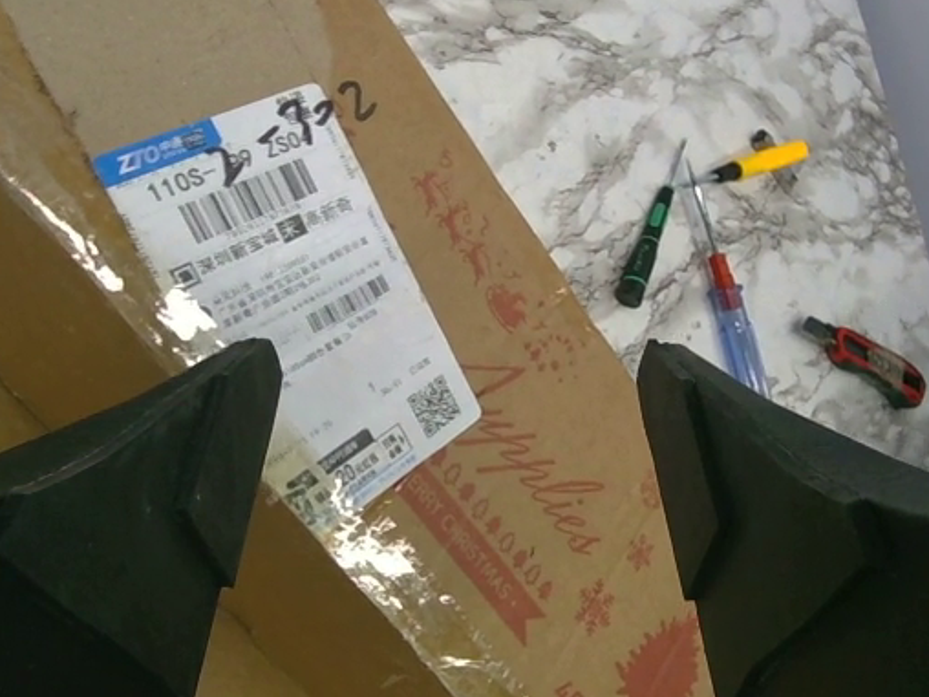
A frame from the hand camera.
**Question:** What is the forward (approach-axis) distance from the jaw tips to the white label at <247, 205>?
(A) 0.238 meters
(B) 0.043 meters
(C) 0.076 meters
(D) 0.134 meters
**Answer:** C

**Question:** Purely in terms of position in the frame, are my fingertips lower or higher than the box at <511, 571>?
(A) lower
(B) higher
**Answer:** B

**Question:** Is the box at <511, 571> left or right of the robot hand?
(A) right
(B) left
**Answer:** A

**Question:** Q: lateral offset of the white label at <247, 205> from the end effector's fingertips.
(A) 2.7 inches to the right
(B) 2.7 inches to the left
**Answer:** B

